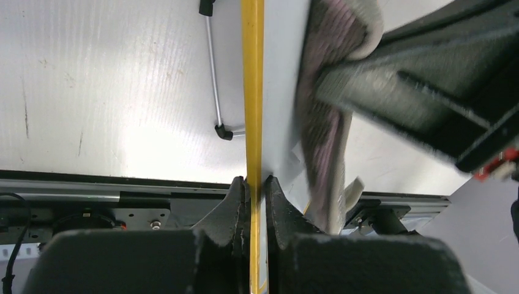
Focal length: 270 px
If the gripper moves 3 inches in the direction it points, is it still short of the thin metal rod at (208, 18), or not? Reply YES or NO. YES
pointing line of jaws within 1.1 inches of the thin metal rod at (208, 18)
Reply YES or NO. NO
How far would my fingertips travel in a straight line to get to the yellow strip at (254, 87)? around 3 inches
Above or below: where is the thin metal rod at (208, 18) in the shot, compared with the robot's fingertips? above
